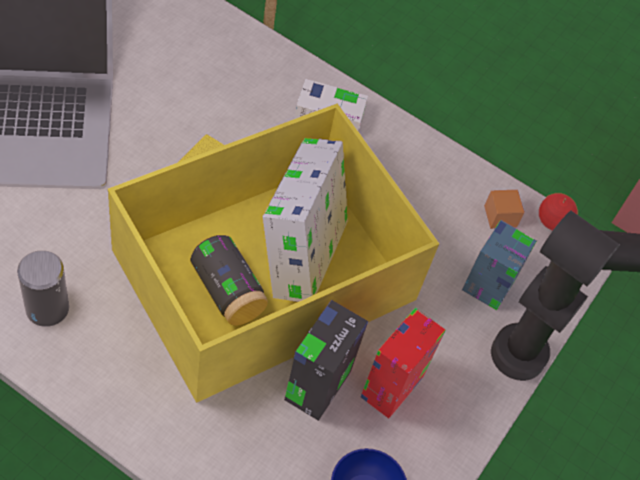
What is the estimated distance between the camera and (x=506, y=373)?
5.453 ft

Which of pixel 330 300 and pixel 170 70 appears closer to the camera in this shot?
pixel 330 300

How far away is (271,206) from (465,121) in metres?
1.575

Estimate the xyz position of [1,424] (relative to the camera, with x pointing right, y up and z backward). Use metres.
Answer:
(-0.709, -0.411, -2.360)

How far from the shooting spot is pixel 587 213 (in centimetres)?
289.7

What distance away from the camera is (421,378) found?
1.641 meters

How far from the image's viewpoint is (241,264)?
1.637 m

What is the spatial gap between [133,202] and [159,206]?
58 mm

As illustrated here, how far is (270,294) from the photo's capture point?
1.695 m

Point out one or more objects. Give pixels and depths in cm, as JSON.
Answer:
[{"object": "jar", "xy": [228, 279], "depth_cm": 161.5}]

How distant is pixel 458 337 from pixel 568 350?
104.0 centimetres

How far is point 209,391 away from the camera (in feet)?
5.156

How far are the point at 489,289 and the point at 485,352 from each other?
0.332 feet

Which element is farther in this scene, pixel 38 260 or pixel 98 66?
pixel 98 66

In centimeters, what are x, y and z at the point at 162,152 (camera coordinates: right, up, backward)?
(-27.1, 15.1, -182.4)

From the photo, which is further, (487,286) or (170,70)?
(170,70)

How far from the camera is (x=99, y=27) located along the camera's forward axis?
1.829 m

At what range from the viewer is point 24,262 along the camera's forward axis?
1534mm
